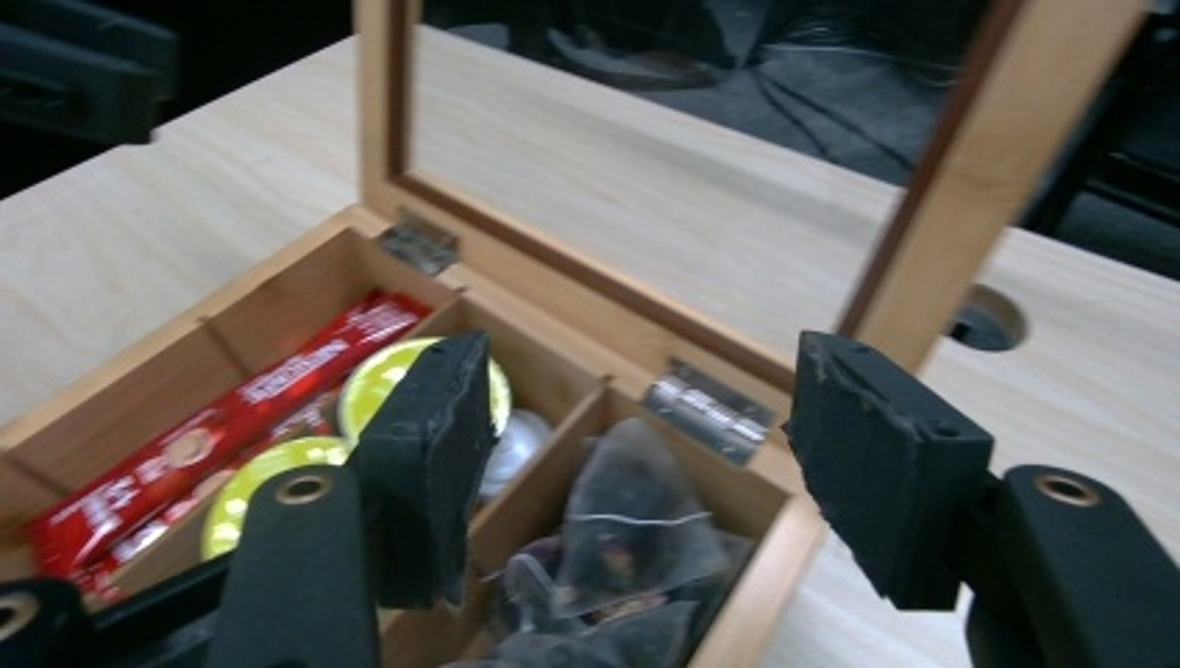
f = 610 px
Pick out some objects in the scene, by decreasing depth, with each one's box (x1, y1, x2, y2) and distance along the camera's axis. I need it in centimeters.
wooden box: [0, 0, 1141, 665], 21.4 cm
yellow-green round container: [340, 337, 512, 445], 20.3 cm
red snack packet: [28, 295, 429, 576], 19.3 cm
yellow-green round container: [200, 437, 351, 559], 17.2 cm
clear plastic bag: [551, 418, 729, 618], 17.2 cm

